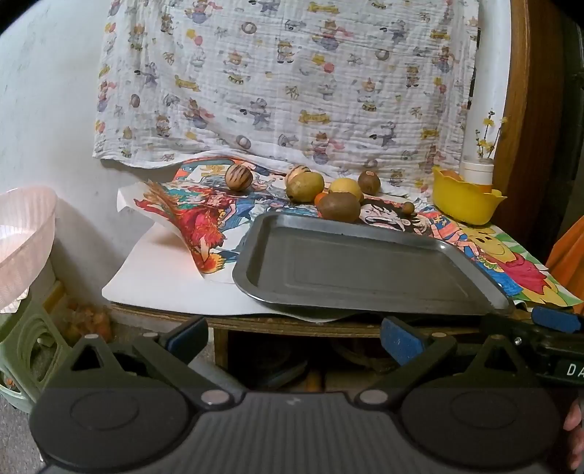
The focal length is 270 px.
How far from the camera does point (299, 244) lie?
12.93 inches

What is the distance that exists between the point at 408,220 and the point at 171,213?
0.429 m

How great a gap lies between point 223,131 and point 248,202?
0.278m

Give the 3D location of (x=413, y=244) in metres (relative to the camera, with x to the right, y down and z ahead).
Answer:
(0.180, -0.013, 0.384)

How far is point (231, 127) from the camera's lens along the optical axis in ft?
1.858

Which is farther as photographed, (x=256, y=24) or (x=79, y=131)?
(x=79, y=131)

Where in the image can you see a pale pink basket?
[22, 233]

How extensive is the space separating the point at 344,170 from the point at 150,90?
0.527 m

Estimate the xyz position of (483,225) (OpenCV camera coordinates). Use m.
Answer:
(0.492, -0.073, 0.580)

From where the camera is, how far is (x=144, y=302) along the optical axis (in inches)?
7.78

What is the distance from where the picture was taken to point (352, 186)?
47.2 centimetres

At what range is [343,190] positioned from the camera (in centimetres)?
46.5

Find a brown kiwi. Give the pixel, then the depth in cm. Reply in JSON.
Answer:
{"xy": [338, 206], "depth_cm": 40.2}

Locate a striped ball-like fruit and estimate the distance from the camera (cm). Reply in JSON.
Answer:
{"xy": [238, 178], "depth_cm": 45.4}

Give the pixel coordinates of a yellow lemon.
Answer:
[346,187]

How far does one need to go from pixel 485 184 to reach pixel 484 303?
0.400 meters

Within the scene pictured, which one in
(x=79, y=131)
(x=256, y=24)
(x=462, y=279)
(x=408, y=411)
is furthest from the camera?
(x=79, y=131)

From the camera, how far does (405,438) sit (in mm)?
42

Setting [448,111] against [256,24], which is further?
[448,111]

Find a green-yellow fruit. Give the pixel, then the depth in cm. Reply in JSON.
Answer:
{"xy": [305, 187], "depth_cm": 45.3}

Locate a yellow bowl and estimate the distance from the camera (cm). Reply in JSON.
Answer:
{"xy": [465, 204], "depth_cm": 53.2}

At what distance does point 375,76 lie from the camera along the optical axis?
1.715 ft

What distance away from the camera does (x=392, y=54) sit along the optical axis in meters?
0.492
